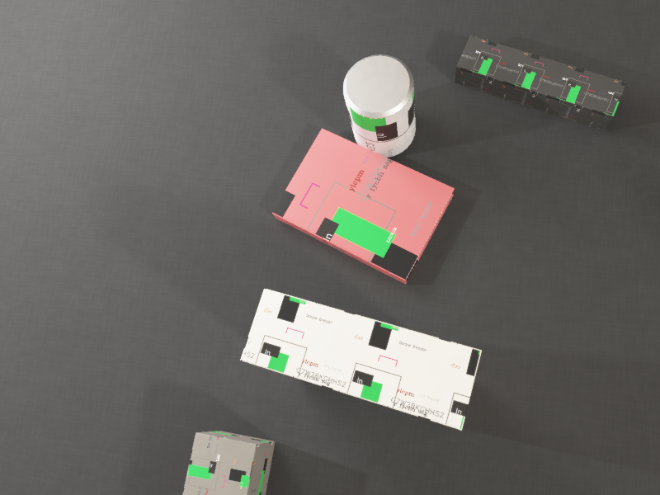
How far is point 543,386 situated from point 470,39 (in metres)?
0.399

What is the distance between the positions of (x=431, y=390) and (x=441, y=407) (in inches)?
0.54

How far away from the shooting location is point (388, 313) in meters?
0.684

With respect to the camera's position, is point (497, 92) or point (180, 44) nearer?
point (497, 92)

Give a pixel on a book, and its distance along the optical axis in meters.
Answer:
[364, 205], 0.700 meters

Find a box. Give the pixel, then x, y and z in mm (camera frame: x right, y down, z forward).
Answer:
(539, 82), at (235, -184, 688)

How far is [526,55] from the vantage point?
0.700 meters

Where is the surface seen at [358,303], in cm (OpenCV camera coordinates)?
(3.2, 6.3, 69.2)

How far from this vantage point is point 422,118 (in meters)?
0.740

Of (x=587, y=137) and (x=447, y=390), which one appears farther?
(x=587, y=137)

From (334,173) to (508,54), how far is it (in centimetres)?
24.1

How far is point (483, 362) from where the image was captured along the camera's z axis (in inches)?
25.78

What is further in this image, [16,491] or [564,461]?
[16,491]

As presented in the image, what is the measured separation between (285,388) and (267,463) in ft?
0.261

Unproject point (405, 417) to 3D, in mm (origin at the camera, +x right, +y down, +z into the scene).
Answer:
(80, 180, 652)

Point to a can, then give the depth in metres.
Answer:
(381, 104), 0.631 metres

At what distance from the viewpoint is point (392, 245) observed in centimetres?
68.3

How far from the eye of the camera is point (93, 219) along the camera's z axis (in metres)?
0.771

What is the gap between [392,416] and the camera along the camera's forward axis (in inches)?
25.76

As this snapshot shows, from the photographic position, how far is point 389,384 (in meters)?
0.447
